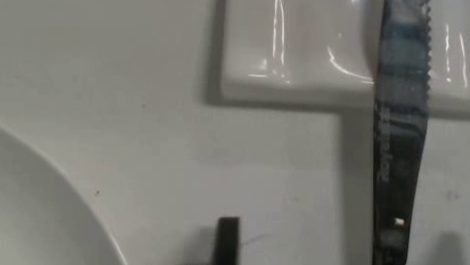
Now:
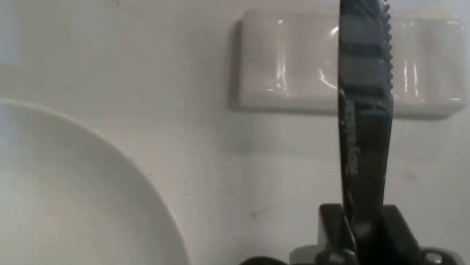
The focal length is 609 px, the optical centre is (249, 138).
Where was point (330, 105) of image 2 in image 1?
[345, 99]
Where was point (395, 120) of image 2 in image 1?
[433, 121]
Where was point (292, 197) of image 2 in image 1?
[292, 224]
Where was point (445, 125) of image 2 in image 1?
out of view
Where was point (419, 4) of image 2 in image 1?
out of view
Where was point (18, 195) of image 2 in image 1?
out of view
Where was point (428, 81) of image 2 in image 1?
out of view
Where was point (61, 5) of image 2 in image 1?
out of view
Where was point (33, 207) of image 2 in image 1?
out of view
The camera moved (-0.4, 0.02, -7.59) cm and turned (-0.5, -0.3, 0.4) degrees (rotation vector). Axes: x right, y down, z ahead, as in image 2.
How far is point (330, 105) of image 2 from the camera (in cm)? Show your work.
In image 1: (345, 99)
Lens distortion: small
With the camera's turn undone = (345, 99) rotated by (0.5, 0.3, -0.4) degrees = (348, 93)
Parallax in x = 348 - 330 = 18 px
Pixels from centre = 348 - 249 = 99 px
Depth = (focal length * move right - pixels from centre * move ahead) / parallax = (609 * (-0.4) - 99 * (-7.59)) / 18 = (-243.6 - (-751.41)) / 18 = 507.81 / 18 = 28.2 cm
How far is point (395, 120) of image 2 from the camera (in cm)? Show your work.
In image 1: (433, 121)
Lens distortion: small
With the camera's turn undone = (433, 121) rotated by (0.5, 0.3, -0.4) degrees = (436, 114)
Parallax in x = 436 - 395 = 41 px
Pixels from centre = 436 - 249 = 187 px
Depth = (focal length * move right - pixels from centre * move ahead) / parallax = (609 * (-0.4) - 187 * (-7.59)) / 41 = (-243.6 - (-1419.33)) / 41 = 1175.73 / 41 = 28.7 cm
